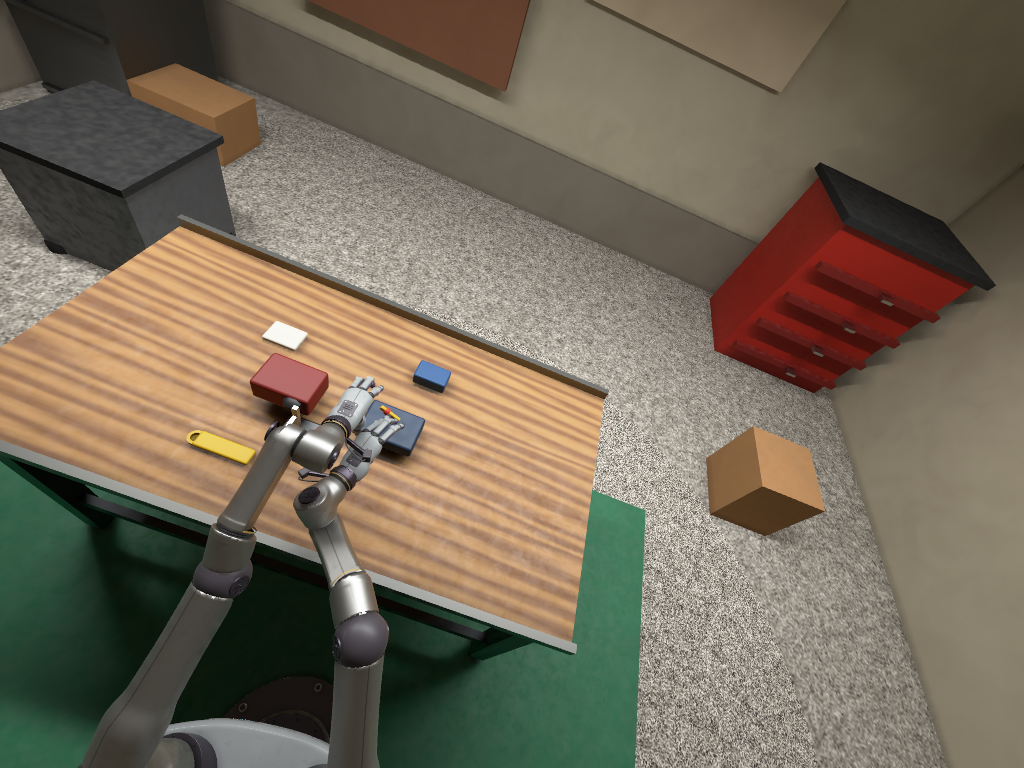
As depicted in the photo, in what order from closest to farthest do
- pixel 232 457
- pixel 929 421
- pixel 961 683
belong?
pixel 232 457 < pixel 961 683 < pixel 929 421

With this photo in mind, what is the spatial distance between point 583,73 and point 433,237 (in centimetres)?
167.1

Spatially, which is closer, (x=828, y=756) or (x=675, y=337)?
(x=828, y=756)

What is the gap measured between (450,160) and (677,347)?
8.653 ft

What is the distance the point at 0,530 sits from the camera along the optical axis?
5.401 ft

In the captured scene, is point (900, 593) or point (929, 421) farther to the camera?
point (929, 421)

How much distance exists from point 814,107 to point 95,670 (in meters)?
4.95

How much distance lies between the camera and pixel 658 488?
107.08 inches

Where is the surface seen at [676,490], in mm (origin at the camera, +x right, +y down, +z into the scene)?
(1047, 678, 2754)

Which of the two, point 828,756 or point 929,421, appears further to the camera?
point 929,421

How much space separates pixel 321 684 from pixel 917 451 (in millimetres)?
3834

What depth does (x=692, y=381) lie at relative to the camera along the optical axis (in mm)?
3431

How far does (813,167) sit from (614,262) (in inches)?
64.86

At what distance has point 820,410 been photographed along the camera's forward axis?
3728 millimetres

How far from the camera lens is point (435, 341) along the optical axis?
67.61 inches

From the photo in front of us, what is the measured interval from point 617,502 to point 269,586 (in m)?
1.80

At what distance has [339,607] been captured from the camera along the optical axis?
797 millimetres

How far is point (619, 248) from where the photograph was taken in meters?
4.20

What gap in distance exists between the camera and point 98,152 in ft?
6.69

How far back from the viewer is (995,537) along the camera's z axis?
241.3 cm

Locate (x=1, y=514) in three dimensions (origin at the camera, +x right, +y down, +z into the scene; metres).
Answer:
(-1.975, 0.505, 1.674)

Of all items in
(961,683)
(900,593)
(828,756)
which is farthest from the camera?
(900,593)

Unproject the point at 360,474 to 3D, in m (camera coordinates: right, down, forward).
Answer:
(-0.357, 0.213, 1.020)
